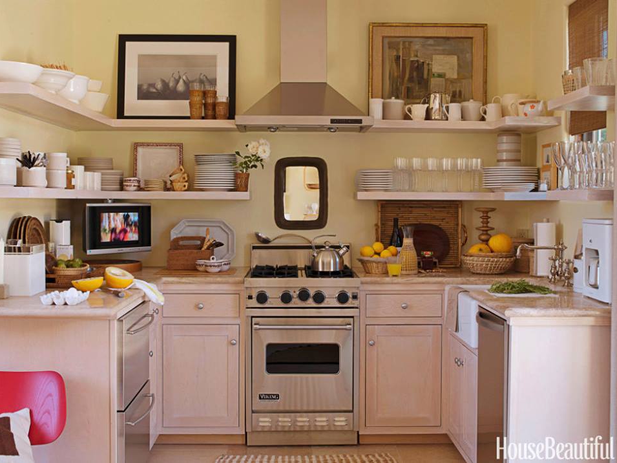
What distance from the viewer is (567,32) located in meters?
3.95

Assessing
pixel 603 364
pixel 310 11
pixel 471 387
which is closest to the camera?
pixel 603 364

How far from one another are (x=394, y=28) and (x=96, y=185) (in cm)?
217

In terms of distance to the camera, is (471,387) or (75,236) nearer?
(471,387)

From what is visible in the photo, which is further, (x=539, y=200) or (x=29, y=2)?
(x=539, y=200)

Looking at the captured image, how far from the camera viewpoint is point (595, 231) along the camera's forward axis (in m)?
3.02

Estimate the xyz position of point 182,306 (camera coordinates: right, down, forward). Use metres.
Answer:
(-0.74, 0.44, 3.91)

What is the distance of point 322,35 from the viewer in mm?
4250

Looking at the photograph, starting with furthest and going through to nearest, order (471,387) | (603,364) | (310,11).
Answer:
(310,11) → (471,387) → (603,364)

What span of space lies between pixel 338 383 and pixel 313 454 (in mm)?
419

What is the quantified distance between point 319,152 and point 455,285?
1.31 meters

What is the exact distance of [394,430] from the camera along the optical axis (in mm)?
3973

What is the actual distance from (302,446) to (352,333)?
2.41 feet

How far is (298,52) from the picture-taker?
4.27 m

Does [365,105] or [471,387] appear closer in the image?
[471,387]

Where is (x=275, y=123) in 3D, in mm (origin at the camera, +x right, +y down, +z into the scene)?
(-194, -635, 3949)

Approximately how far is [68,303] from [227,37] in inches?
89.6

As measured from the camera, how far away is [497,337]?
118 inches

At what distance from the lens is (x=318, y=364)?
3.88 metres

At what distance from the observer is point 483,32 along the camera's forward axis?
14.6 feet

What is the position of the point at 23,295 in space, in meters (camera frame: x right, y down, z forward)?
(-1.32, 0.29, 3.10)

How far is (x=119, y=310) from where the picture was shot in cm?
290

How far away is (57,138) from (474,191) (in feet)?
8.77
